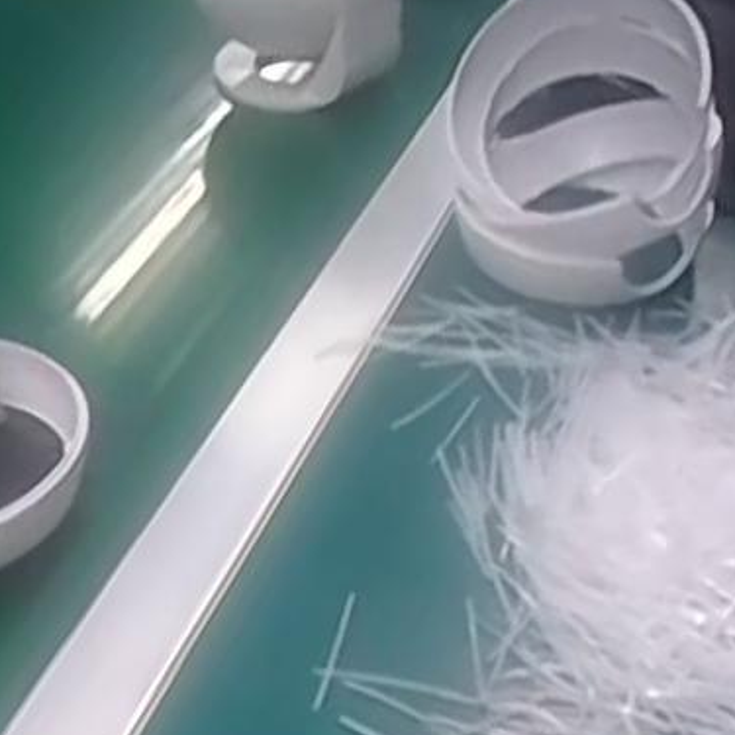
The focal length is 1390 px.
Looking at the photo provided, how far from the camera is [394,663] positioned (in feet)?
1.527

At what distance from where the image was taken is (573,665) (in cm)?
46.3

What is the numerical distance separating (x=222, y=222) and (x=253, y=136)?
7.1 centimetres

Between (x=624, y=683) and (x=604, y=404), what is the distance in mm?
142

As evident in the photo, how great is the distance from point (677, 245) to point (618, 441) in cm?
15.6

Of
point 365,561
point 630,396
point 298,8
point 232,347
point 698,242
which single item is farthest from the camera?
point 232,347

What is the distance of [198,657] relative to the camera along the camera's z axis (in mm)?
456

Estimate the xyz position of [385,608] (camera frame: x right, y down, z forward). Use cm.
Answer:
(0.6, 8.5, 48.5)

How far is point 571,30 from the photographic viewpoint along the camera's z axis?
66.4cm

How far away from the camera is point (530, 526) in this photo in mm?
512

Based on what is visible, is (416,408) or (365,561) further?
(416,408)

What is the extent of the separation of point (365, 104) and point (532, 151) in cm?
11.4

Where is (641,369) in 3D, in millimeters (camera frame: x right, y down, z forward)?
(115, 1, 586)

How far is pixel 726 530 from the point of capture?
1.623 feet

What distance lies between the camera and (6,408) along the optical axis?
1.800 feet

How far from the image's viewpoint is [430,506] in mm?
527

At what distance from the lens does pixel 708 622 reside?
471 mm

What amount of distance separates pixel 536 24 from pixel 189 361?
13.99 inches

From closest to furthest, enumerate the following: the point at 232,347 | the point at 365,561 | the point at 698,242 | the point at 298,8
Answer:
the point at 365,561, the point at 698,242, the point at 298,8, the point at 232,347

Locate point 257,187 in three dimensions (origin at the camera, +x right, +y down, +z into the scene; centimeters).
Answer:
(-6.2, -10.2, 81.9)

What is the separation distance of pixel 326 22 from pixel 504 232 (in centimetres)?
20.0

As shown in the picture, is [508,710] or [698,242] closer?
[508,710]

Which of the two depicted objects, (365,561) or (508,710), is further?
(365,561)
